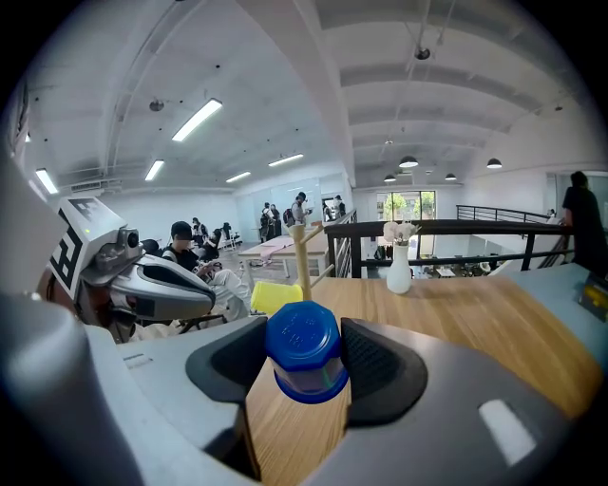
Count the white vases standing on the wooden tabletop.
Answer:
There is one white vase on the wooden tabletop.
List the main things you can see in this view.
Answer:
I can see a blue-topped container between dark gripper jaws, a wooden tabletop, a white vase with white flowers, a yellow object, a wooden stand, a black railing, a cube with black-and-white markers, several people, and ceiling lights.
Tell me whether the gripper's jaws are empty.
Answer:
No, they are holding something.
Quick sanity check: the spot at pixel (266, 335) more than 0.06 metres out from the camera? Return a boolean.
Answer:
True
